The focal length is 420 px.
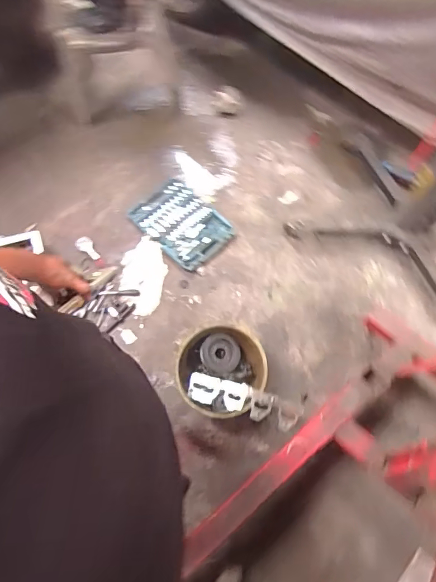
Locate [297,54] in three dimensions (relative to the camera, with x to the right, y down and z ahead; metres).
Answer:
(0.369, -1.098, 1.882)

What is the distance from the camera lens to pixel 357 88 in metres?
1.838

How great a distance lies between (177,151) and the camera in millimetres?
1953

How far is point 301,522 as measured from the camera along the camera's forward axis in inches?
58.17

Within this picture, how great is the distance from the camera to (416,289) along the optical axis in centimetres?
166.9

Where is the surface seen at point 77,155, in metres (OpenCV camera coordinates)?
(-0.643, -0.627, 1.965)

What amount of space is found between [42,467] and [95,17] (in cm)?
182.3

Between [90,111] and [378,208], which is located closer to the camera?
[378,208]

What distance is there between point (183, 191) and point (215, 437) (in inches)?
40.07

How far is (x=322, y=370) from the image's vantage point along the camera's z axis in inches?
62.35

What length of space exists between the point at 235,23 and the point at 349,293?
1406 mm

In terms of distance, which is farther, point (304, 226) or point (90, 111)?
point (90, 111)

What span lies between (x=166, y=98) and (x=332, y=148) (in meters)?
0.837

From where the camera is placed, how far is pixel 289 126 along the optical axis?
6.588ft

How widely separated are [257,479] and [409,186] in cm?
135.5

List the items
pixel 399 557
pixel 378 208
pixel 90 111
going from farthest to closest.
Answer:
pixel 90 111, pixel 378 208, pixel 399 557

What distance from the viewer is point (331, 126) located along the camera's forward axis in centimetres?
199.5

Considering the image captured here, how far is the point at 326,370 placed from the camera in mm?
1574

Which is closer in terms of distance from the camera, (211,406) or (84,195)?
(211,406)

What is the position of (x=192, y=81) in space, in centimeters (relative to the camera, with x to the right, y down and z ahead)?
(-12.6, -102.2, 202.0)

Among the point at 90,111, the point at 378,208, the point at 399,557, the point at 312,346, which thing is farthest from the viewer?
the point at 90,111

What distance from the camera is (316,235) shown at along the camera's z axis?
1755 millimetres

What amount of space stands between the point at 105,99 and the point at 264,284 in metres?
1.234
